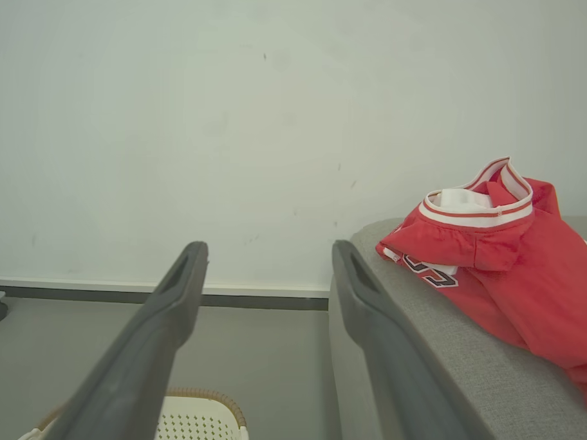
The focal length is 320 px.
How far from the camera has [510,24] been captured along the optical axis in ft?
1.794

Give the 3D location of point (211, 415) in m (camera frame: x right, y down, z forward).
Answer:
(-0.124, 0.296, 0.445)

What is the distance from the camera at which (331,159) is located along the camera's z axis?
0.649 meters

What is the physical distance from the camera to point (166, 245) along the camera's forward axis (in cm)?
74.2

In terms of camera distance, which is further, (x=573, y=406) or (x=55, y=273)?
(x=55, y=273)

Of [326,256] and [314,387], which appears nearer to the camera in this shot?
[314,387]

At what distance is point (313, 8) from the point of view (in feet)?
1.813

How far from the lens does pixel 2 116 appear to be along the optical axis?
2.101ft

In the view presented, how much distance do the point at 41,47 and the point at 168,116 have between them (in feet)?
0.900

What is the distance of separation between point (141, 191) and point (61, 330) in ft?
1.370

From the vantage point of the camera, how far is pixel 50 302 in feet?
2.661

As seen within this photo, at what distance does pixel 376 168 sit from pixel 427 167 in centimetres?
10.1

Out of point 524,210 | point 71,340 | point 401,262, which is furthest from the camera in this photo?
point 71,340

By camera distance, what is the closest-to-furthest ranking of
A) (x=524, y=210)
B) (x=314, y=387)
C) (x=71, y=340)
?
(x=524, y=210) → (x=314, y=387) → (x=71, y=340)

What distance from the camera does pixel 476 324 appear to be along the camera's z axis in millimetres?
297

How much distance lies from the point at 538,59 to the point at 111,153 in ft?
2.748

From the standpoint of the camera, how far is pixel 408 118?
0.614 m

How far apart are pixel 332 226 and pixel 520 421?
1.689ft

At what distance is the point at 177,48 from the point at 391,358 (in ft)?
2.179

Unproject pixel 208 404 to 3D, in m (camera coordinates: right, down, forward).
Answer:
(-0.127, 0.275, 0.440)

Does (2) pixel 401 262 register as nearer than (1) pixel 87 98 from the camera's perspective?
Yes

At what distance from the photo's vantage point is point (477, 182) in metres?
0.367

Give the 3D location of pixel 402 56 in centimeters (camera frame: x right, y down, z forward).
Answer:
(19.1, -28.8, 57.4)
